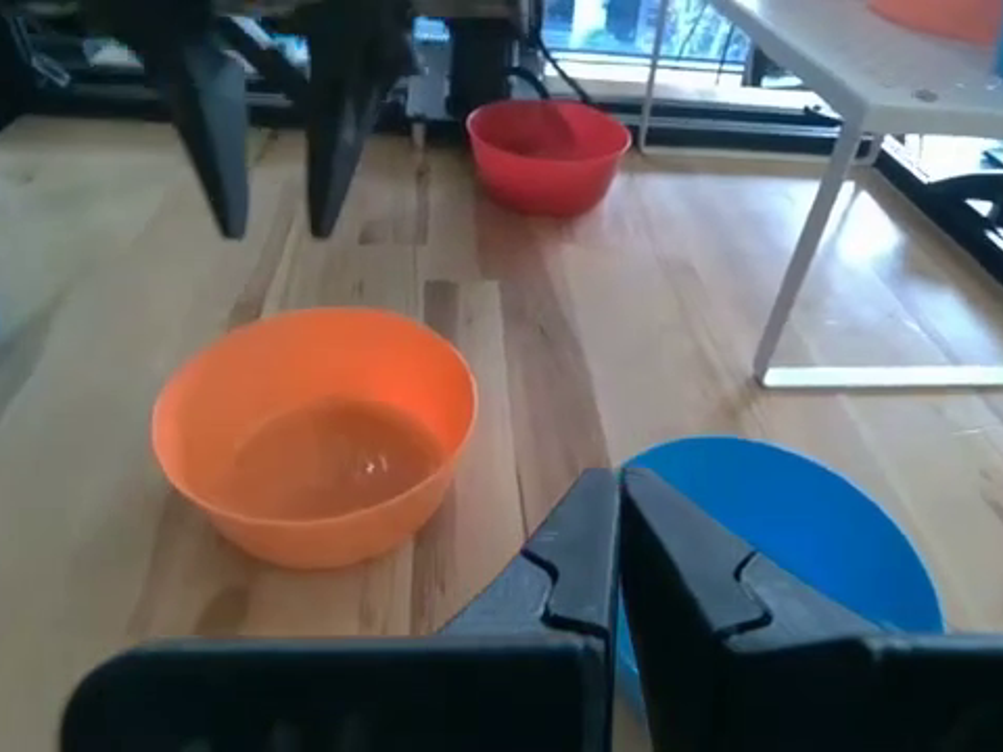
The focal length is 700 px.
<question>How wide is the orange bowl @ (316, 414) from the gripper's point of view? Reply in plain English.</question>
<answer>Looks like 117mm.</answer>
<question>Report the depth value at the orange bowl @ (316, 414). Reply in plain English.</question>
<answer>Estimated at 321mm.</answer>
